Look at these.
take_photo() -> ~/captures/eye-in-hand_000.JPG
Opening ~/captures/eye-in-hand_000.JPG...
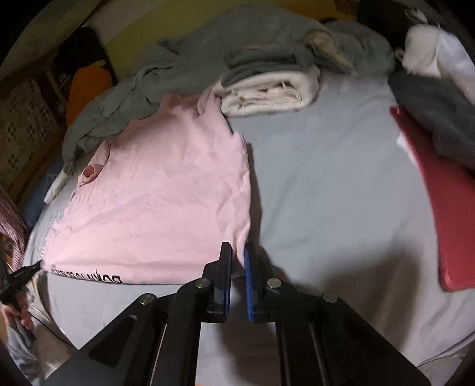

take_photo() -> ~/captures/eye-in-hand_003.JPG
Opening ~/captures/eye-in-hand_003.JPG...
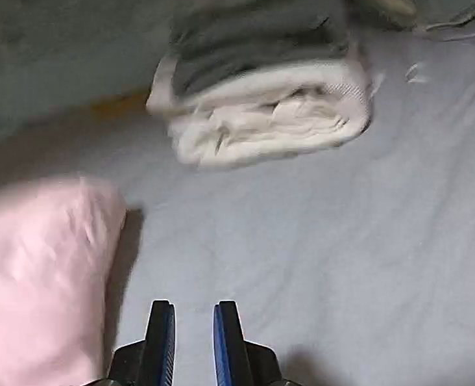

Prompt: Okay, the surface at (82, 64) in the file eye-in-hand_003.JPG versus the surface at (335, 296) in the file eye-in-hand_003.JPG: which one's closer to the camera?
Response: the surface at (335, 296) in the file eye-in-hand_003.JPG

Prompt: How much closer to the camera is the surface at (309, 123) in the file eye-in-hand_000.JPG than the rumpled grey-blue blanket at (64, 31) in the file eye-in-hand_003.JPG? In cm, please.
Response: 35.8 cm

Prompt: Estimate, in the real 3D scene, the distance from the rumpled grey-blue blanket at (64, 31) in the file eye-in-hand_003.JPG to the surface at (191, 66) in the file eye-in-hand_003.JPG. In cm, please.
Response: 36.9 cm

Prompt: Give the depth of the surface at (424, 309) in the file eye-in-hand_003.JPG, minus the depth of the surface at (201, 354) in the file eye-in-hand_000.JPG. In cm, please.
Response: 8.0 cm

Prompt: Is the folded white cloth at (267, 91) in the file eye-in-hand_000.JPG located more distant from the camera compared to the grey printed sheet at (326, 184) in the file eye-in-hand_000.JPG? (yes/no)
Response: yes

